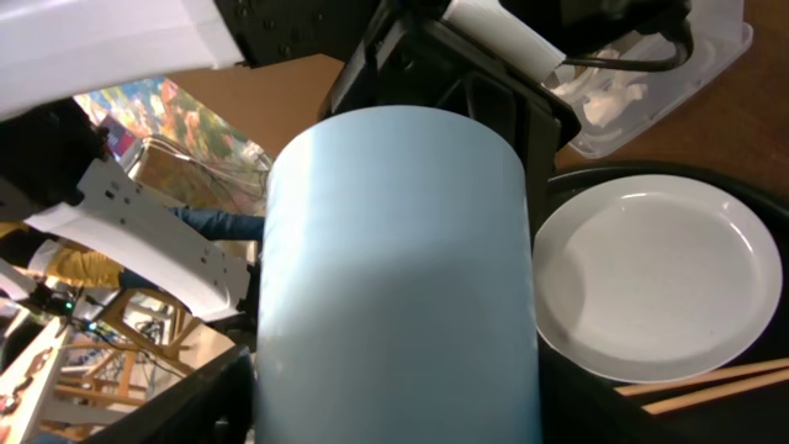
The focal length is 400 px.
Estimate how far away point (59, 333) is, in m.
1.429
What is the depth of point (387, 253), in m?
0.078
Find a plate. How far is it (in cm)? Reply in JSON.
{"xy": [658, 278], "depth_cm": 33.7}
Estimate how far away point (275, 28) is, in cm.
19.4
